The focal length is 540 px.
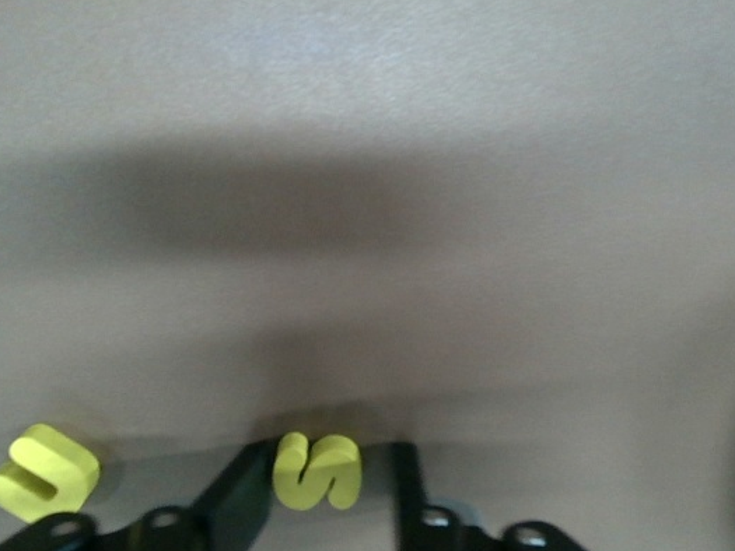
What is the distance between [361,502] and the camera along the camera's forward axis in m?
0.158

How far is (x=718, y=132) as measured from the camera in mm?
136

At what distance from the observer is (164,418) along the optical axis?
0.148 m

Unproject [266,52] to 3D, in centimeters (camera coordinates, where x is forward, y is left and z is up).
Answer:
(12.7, 2.4, 5.2)

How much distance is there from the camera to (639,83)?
5.22 inches

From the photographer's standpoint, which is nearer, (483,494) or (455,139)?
(455,139)

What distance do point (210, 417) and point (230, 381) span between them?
0.49 inches

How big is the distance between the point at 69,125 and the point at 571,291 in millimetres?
133

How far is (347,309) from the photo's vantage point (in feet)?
0.469

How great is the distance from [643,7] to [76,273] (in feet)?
0.505

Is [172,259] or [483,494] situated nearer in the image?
[172,259]

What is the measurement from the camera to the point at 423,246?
140mm

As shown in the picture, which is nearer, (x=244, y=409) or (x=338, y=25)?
(x=338, y=25)

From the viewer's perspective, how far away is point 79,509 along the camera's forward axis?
0.154m

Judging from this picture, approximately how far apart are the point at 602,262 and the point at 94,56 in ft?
0.445

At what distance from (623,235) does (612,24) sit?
0.170 feet

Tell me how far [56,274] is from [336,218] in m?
0.073

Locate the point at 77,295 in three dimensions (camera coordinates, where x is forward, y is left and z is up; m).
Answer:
(0.139, 0.075, -0.005)

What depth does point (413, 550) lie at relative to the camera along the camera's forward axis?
0.104 metres

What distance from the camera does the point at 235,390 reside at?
14.7 cm

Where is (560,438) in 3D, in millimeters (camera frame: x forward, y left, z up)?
(155, -56, -47)
